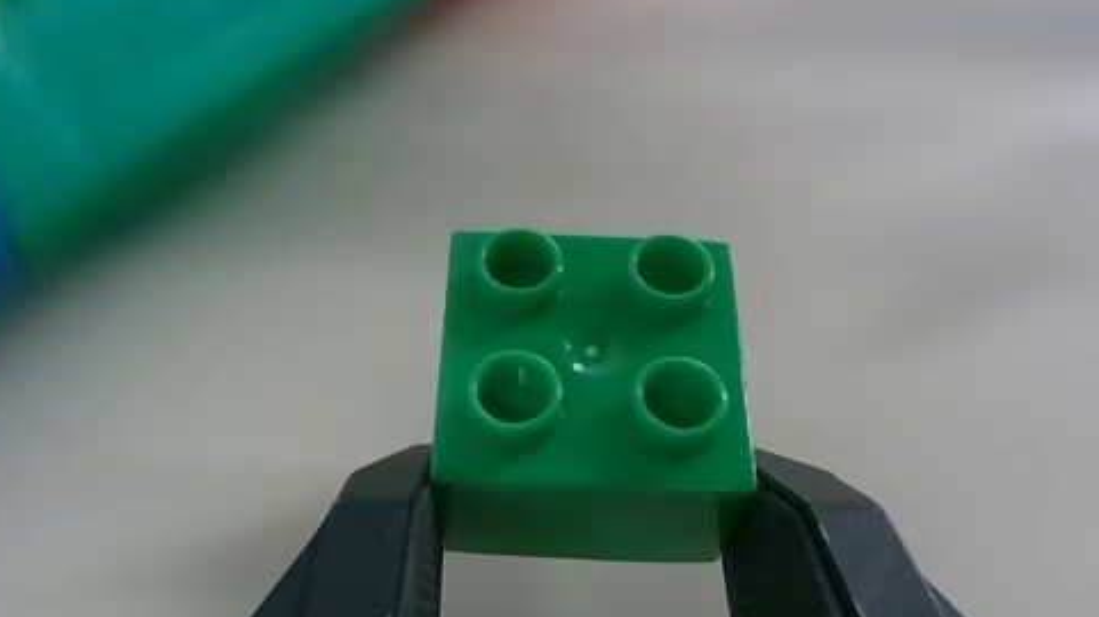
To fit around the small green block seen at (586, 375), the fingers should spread 31mm.
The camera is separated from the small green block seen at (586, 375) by 93mm.
